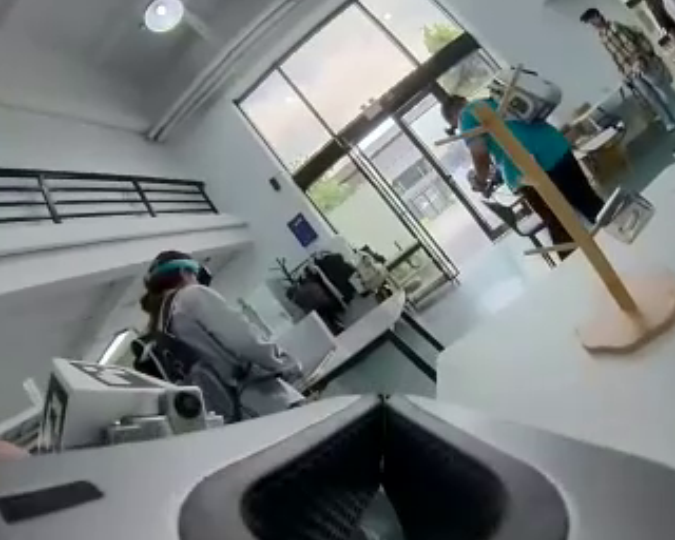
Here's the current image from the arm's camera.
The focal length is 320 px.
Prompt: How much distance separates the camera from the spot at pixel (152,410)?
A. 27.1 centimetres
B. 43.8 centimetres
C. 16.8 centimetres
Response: C

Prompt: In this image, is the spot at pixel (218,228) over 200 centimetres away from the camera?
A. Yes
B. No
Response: A

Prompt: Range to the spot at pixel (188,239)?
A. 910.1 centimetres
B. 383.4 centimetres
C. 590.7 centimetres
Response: B

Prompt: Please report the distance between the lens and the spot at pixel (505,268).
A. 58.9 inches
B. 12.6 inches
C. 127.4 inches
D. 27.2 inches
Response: C

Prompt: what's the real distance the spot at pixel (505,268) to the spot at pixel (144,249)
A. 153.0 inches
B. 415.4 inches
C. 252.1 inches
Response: A

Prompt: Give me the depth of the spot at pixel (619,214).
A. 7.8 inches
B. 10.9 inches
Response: B

